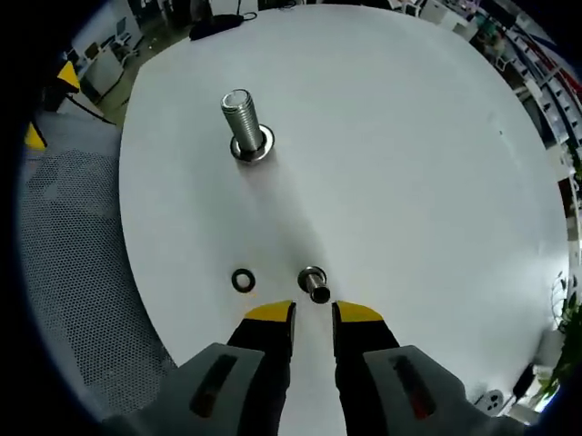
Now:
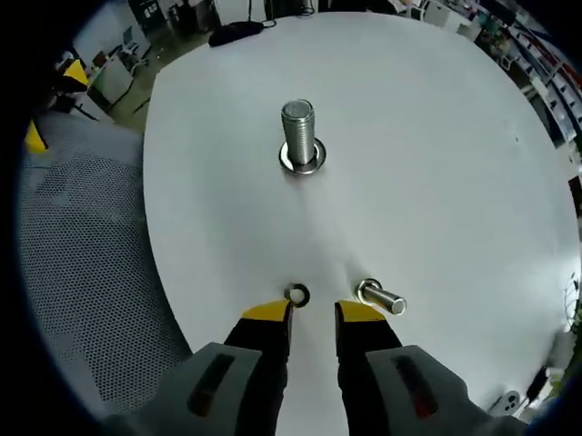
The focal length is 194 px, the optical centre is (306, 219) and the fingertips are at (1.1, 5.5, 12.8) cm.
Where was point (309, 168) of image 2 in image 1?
[257, 155]
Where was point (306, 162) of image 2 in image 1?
[255, 149]
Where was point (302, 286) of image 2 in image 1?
[247, 271]
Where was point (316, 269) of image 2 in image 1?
[266, 256]
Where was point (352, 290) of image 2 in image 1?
[297, 277]
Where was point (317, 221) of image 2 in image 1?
[266, 208]
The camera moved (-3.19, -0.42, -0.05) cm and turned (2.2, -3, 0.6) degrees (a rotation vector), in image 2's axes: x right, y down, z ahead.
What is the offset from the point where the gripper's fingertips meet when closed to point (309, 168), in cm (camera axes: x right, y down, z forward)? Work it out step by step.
Match in image 1: (257, 155)
Lens distortion: too large to triangulate
Depth ~ 14.2 cm
Right of the camera = (x - centre x) * depth / focal length = (309 - 306) * 14.2 / 194 = 0.2 cm
Down from the camera = (y - centre y) * depth / focal length = (168 - 219) * 14.2 / 194 = -3.7 cm
From the fingertips = (right, down, depth) - fingertips = (0.2, -3.7, 14.2) - (1.1, 5.5, 12.8) = (-0.9, -9.2, 1.4) cm
Between the fingers? no
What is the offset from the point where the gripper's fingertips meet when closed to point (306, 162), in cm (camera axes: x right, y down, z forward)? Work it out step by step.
Match in image 1: (255, 149)
Lens distortion: too large to triangulate
Depth ~ 14.1 cm
Right of the camera ~ 0.1 cm
Down from the camera ~ -4.3 cm
From the fingertips = (right, down, depth) - fingertips = (0.1, -4.3, 14.1) - (1.1, 5.5, 12.8) = (-1.0, -9.8, 1.3) cm
Between the fingers? no
